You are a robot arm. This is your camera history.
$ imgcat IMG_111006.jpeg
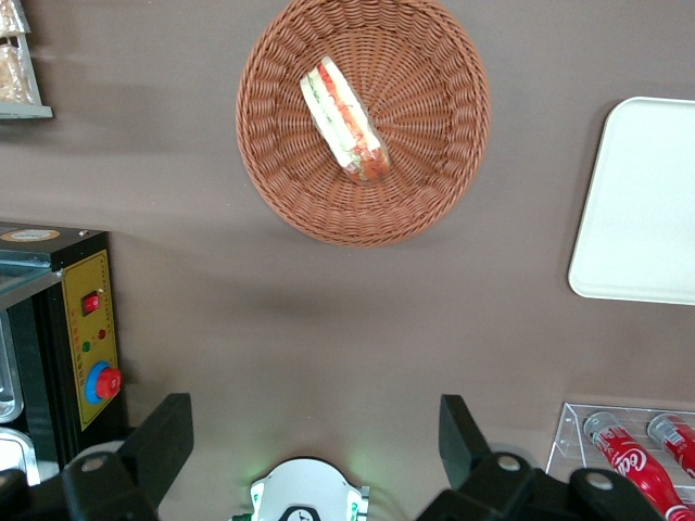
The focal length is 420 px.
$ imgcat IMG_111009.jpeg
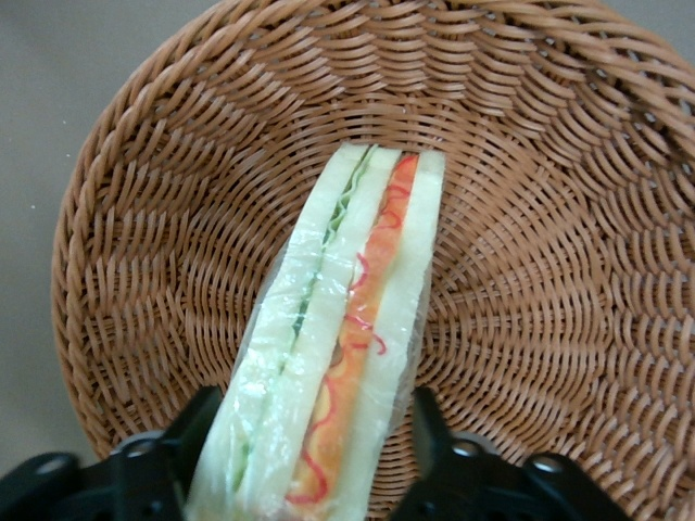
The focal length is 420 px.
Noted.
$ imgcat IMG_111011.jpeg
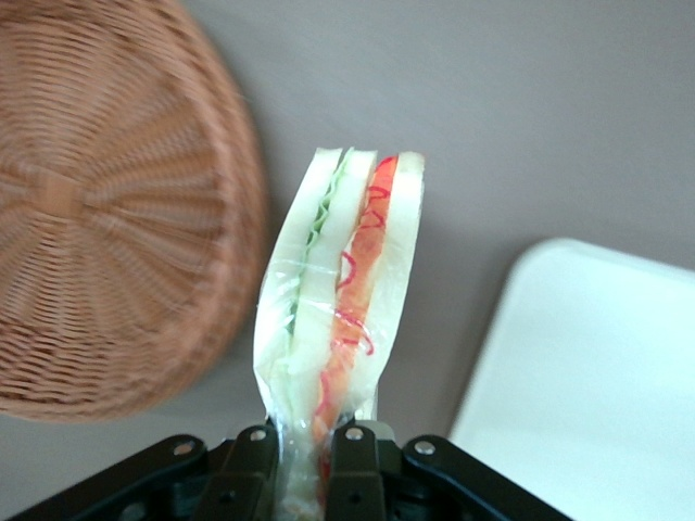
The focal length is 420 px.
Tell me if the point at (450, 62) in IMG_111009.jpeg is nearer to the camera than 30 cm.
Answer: Yes.
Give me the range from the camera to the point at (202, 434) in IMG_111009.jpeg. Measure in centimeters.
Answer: 13.3 cm.
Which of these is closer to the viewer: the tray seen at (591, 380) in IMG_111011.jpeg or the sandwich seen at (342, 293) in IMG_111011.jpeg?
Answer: The sandwich.
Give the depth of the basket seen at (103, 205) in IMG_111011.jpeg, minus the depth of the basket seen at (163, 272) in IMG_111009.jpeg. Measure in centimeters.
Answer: 7.1 cm.
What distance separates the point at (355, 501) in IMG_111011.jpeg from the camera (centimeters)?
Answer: 8.5 cm.
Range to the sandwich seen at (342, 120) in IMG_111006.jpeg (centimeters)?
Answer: 44.2 cm.
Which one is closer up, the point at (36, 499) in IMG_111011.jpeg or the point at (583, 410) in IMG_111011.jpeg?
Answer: The point at (583, 410) in IMG_111011.jpeg.
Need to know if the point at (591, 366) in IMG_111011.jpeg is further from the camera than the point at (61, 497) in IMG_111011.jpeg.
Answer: Yes.
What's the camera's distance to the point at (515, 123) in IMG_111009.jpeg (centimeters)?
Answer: 18.5 cm.
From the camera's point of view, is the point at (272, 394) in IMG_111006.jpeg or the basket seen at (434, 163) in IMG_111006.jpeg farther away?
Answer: The point at (272, 394) in IMG_111006.jpeg.
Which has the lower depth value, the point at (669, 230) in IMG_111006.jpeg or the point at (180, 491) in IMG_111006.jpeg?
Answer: The point at (669, 230) in IMG_111006.jpeg.
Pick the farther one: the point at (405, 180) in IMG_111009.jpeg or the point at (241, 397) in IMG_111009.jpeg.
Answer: The point at (405, 180) in IMG_111009.jpeg.
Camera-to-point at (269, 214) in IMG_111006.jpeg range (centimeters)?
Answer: 57.6 cm.
